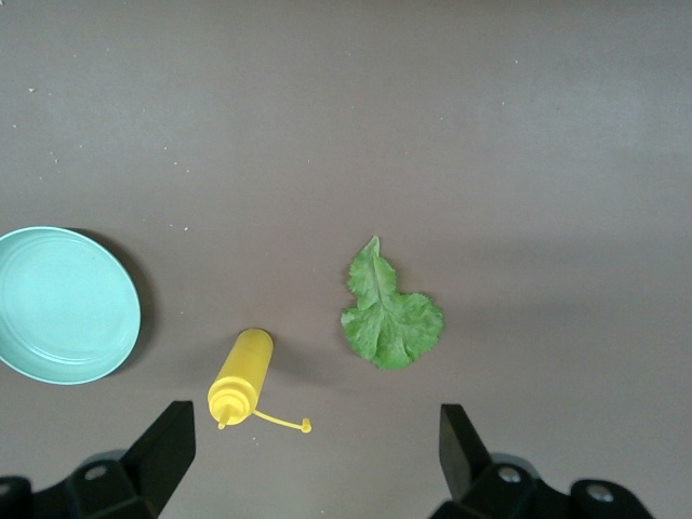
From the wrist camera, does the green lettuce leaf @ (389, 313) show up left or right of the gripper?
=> Right, judging by the image.
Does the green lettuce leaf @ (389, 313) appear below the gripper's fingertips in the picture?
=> No.
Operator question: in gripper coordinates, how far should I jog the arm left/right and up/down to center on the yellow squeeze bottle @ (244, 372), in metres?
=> The gripper should go 0.089 metres left and 0.079 metres down.
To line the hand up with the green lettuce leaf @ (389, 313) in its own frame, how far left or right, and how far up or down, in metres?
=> The alignment correction needed for the green lettuce leaf @ (389, 313) in the gripper's own frame is 0.065 metres right and 0.046 metres down.
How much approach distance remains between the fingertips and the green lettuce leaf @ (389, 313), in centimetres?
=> Around 35.2 centimetres forward.
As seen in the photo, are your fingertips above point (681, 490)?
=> Yes.
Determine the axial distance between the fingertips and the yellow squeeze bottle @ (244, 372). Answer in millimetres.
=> The yellow squeeze bottle @ (244, 372): 242 millimetres.
